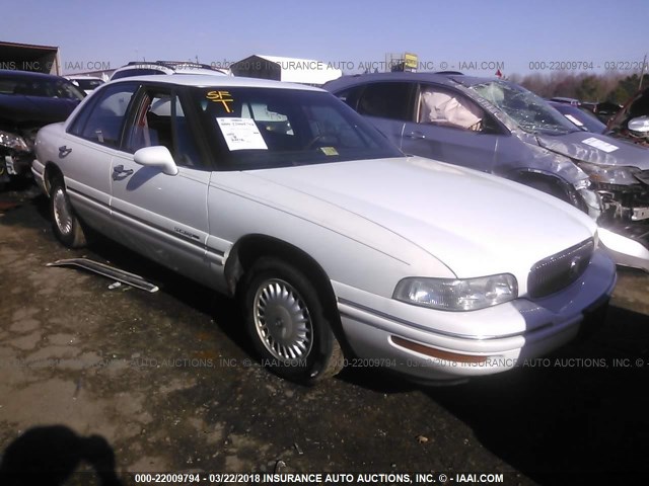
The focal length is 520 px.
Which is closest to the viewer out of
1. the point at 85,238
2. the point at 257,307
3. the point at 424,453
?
the point at 424,453

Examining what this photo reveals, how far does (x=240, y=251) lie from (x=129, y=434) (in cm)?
106

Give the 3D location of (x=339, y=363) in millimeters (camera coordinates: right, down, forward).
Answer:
(75, 618, 2662)

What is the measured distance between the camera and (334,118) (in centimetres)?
378

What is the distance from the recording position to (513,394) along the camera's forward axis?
9.38 feet

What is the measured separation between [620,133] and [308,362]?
5556mm

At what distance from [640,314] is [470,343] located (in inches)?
100

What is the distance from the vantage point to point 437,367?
2240mm

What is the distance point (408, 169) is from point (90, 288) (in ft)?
8.42

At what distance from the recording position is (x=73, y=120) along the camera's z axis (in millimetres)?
4434

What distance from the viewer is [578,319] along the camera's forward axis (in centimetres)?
251

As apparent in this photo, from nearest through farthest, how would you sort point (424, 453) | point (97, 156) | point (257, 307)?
1. point (424, 453)
2. point (257, 307)
3. point (97, 156)

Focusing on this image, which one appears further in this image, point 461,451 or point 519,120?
point 519,120

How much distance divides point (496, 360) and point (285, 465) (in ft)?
3.34

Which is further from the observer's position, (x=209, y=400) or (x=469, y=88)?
(x=469, y=88)

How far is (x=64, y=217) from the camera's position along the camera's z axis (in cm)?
470

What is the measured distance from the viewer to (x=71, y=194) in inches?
170

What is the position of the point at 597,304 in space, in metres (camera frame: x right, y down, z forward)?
(1.38, 0.31, 2.64)

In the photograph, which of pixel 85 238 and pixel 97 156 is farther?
pixel 85 238

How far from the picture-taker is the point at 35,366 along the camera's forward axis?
2977mm

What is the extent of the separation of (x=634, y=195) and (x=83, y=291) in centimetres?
505

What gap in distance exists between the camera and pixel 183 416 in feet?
8.43

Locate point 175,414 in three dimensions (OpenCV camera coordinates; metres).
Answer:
(-0.74, 0.85, 2.59)
